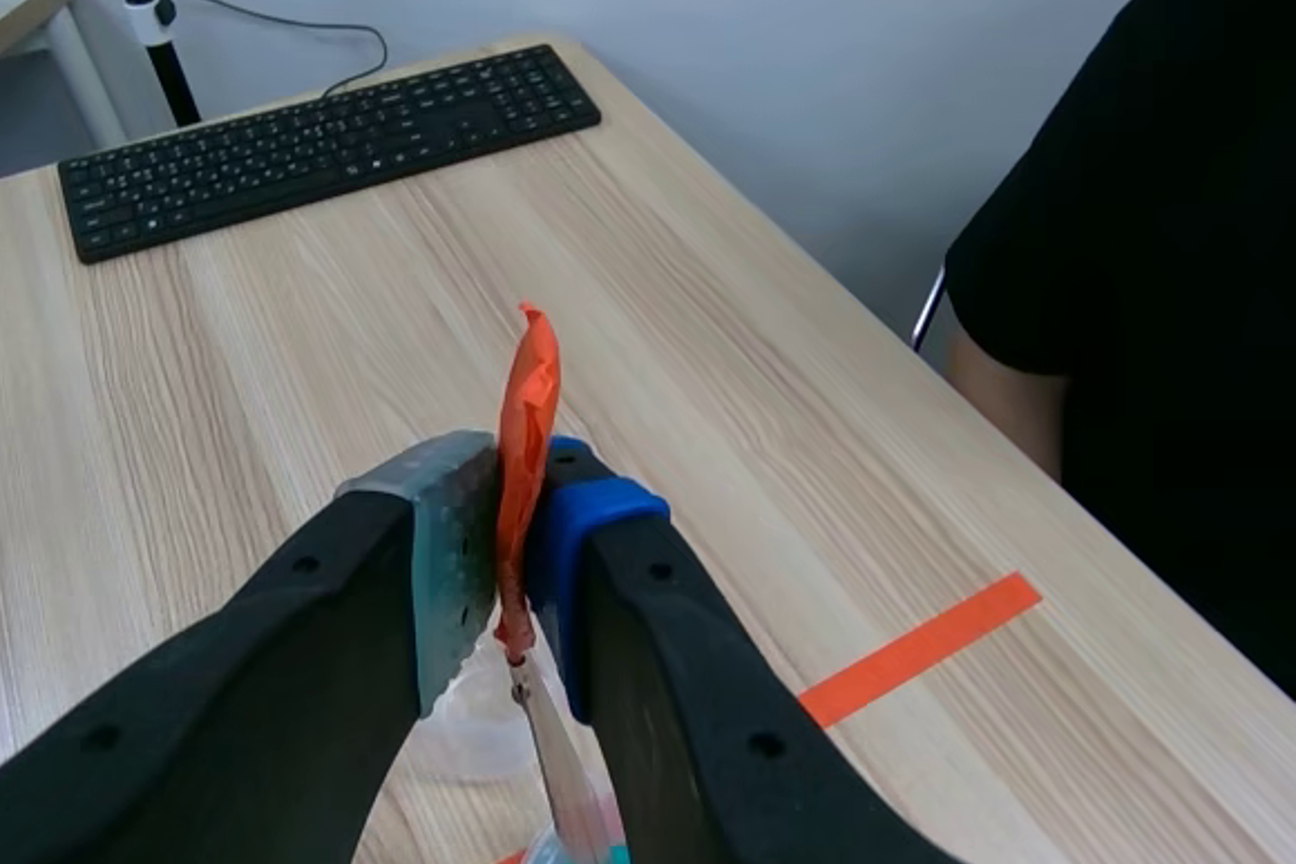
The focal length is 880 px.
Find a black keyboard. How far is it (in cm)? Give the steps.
Location: (325, 141)
Opposite edges: (68, 215), (574, 77)
Apparent span = sqrt((574 - 68)^2 + (215 - 77)^2) = 524 px
Real span: about 41.8 cm
Distance from the camera = focal length * real span / apparent span = 880 * 41.8 / 524 = 70.2 cm
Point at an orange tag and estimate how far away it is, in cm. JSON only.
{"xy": [530, 420], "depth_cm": 11.0}
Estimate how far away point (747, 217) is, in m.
0.66
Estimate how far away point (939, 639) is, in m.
0.45
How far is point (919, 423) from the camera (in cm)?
53.9
